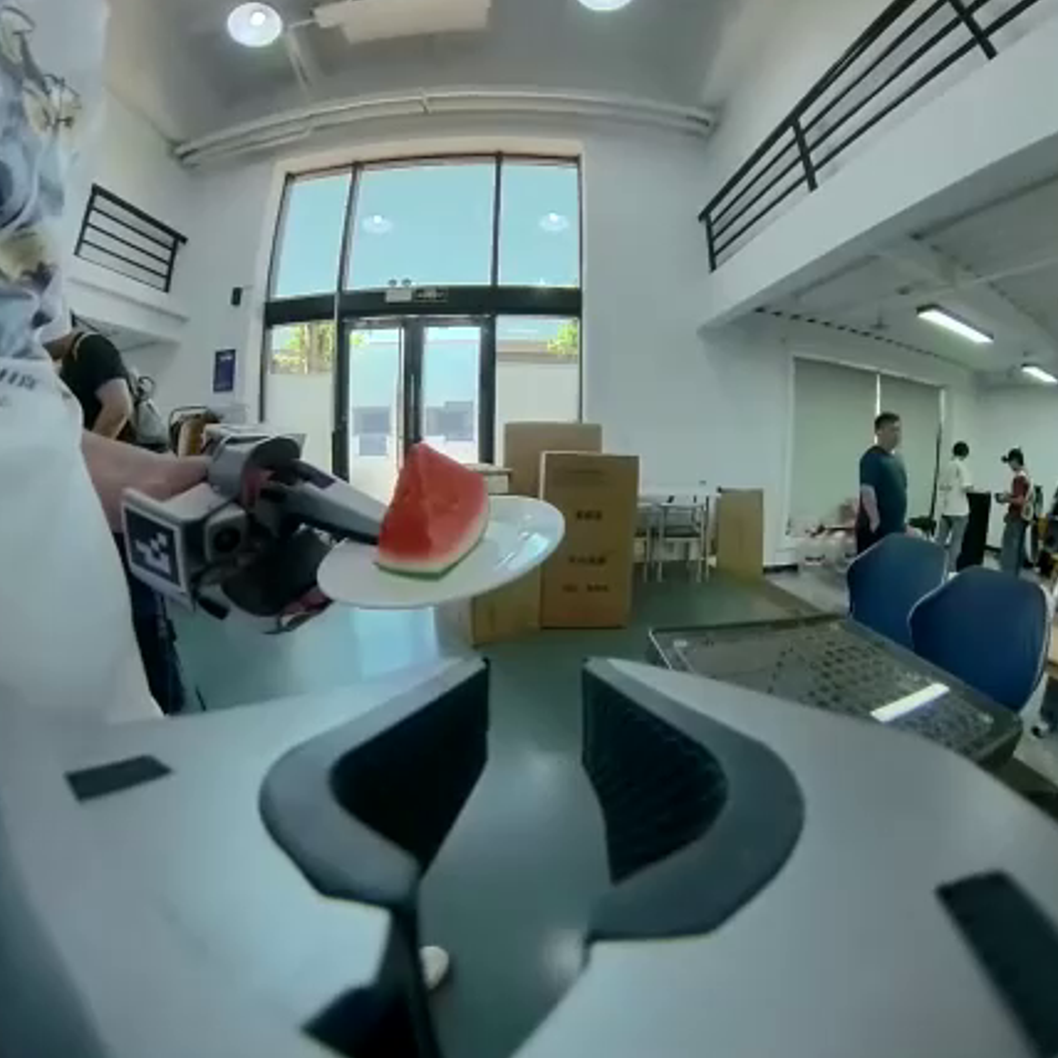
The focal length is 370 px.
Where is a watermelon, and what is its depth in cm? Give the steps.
Pixel: (434, 511)
Edges: (417, 572), (455, 462)
Size in the image = sqrt((455 - 417)**2 + (572 - 462)**2) = 116 px
True size ~ 6.8 cm
Depth = focal length * true size / size in the image = 370 * 6.8 / 116 = 21.7 cm
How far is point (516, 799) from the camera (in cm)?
100.1
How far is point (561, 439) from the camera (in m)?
2.771
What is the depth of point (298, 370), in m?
3.726
